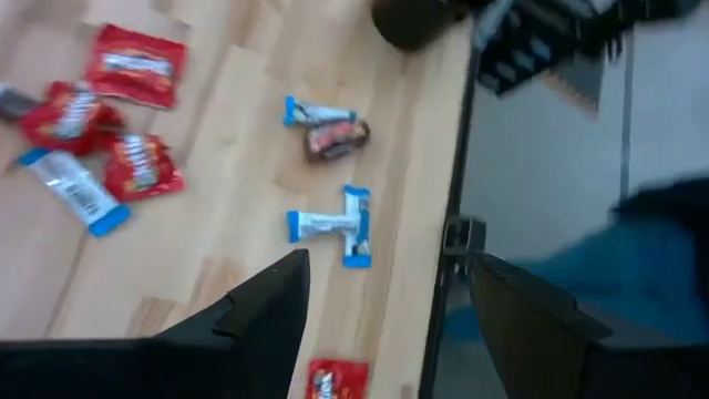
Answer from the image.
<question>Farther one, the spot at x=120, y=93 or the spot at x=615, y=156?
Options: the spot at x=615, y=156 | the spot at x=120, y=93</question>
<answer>the spot at x=615, y=156</answer>
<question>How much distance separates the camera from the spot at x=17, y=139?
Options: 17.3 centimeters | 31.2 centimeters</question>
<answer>31.2 centimeters</answer>
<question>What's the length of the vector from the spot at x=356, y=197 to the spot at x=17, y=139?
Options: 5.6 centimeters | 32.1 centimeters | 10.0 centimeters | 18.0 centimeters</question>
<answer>32.1 centimeters</answer>
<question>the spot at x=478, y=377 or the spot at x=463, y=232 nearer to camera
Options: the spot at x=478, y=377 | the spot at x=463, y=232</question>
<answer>the spot at x=463, y=232</answer>
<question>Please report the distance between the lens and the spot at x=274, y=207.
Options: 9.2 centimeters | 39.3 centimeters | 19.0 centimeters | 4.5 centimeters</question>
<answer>39.3 centimeters</answer>
